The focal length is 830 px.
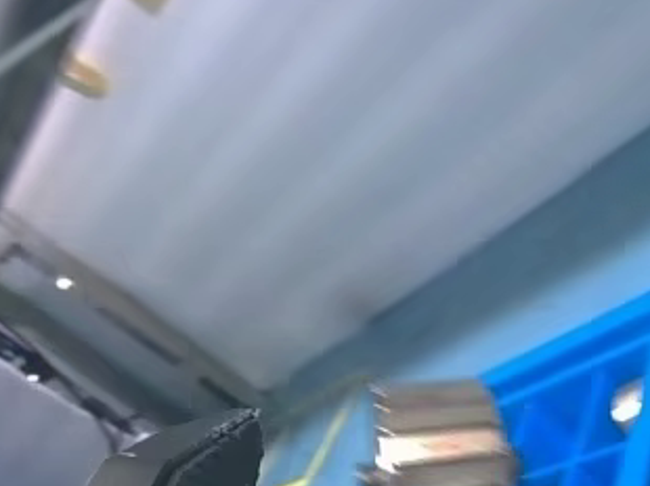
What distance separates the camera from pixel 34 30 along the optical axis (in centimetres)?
68.1

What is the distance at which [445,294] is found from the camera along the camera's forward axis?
2.794ft

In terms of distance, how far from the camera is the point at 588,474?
0.375 metres

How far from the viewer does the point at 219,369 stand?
1160mm

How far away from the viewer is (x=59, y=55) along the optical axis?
0.758 m

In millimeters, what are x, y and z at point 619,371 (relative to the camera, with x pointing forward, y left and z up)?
(395, -147, -64)

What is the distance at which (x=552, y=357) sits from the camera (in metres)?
0.423

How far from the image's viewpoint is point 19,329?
119.3 centimetres

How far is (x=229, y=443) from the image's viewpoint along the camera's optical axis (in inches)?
3.68

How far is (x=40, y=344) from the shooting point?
1.194 meters
